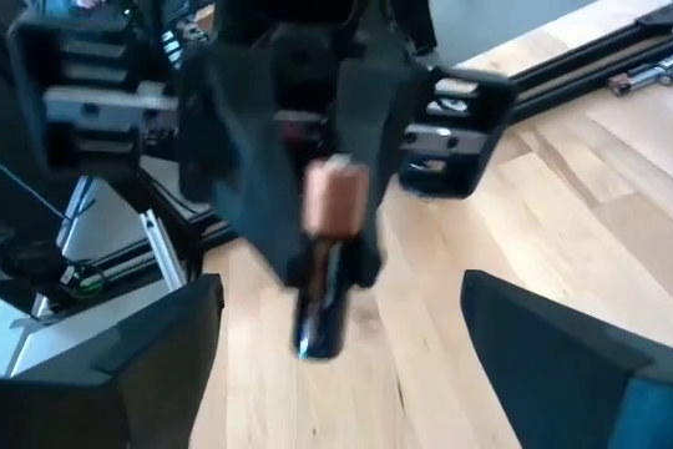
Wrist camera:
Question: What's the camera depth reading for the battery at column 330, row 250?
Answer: approximately 96 millimeters

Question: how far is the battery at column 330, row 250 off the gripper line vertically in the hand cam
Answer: 16 millimeters up

